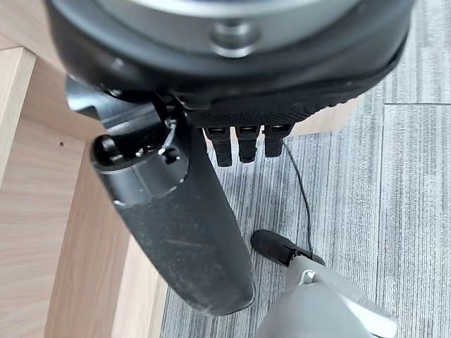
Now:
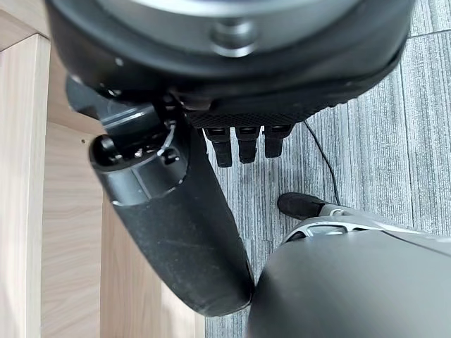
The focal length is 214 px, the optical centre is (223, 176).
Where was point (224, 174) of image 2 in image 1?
hidden
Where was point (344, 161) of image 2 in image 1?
[319, 209]
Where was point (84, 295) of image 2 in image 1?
[30, 308]
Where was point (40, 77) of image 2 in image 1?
[20, 91]
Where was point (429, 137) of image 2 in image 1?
[400, 201]
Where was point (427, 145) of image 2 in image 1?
[397, 208]
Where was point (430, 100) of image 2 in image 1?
[405, 166]
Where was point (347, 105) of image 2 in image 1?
[329, 156]
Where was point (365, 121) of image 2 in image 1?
[344, 174]
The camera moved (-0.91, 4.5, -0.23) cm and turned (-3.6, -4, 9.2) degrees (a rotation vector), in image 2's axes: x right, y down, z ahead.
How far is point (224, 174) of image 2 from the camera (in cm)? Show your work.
Same point in image 1: hidden, so can't triangulate
Depth by eye: about 63.6 cm
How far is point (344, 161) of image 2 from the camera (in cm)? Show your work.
Same point in image 1: (319, 209)
Lens distortion: small
With the camera's turn undone = (319, 209) rotated by (3.6, 4, -9.2) degrees = (340, 179)
Shift in y = 179 - 161 = 18 px
Pixels from centre = 179 - 176 = 3 px
Depth = (focal length * move down - pixels from centre * move ahead) / shift = (214 * 4.5 - 3 * (-0.23)) / 18 = (963 - (-0.69)) / 18 = 963.69 / 18 = 53.5 cm
